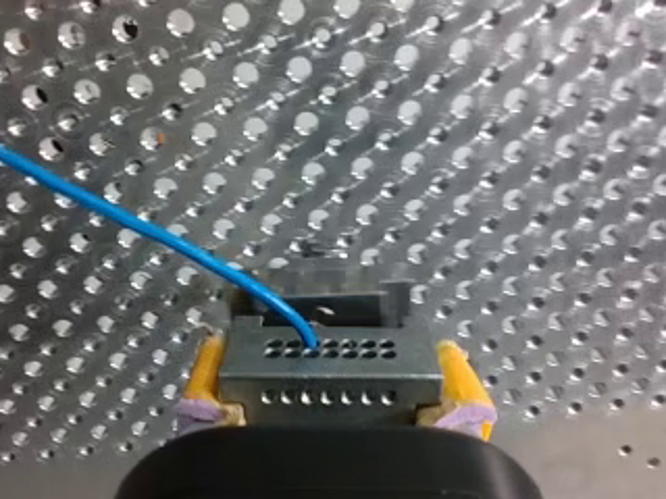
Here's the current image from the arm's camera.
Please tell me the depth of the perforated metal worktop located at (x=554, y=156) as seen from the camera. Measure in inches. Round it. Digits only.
10
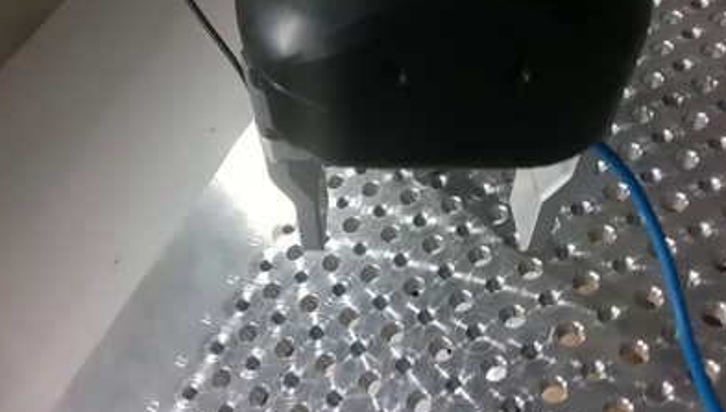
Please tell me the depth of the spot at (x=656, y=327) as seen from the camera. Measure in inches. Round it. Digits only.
7
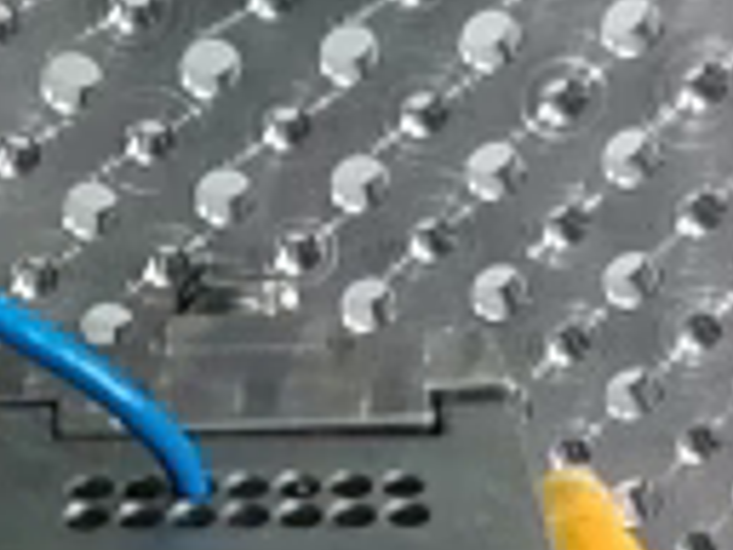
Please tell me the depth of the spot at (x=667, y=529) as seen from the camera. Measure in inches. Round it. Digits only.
11
